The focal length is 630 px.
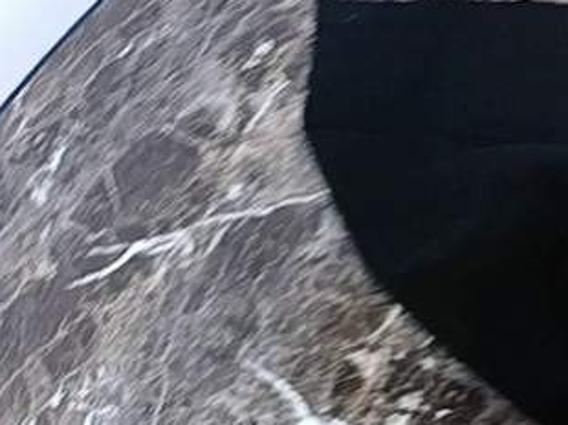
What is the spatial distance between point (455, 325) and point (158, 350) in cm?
15.4

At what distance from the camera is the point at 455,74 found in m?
0.358

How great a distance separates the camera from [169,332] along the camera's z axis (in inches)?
12.91

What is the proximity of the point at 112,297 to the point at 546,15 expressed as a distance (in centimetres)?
31.5

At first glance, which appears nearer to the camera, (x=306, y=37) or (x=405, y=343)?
(x=405, y=343)

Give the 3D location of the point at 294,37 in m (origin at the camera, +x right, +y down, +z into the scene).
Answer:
(0.005, -0.116, 0.407)

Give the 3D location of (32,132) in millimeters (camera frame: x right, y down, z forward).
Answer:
(-185, -58, 434)

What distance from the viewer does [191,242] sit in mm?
351

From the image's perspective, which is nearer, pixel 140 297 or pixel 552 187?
pixel 552 187

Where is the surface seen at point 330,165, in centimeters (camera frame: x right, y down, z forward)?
(2.6, -2.6, 35.0)

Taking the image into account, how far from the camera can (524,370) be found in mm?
265

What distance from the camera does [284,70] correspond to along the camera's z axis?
0.394 m

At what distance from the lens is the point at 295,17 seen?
1.364 feet

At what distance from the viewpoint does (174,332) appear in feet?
1.073

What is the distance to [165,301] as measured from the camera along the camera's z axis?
33.7 centimetres

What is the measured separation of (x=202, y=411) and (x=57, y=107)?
9.99 inches

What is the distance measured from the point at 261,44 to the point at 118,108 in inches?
4.18

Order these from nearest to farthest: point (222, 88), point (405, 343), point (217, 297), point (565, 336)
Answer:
point (565, 336) → point (405, 343) → point (217, 297) → point (222, 88)

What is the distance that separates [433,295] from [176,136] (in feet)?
0.626

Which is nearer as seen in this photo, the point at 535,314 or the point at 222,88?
the point at 535,314

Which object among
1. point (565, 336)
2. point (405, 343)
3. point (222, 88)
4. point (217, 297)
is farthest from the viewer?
point (222, 88)

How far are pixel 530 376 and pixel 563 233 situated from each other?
6.7 cm

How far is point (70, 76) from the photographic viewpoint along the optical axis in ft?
1.480
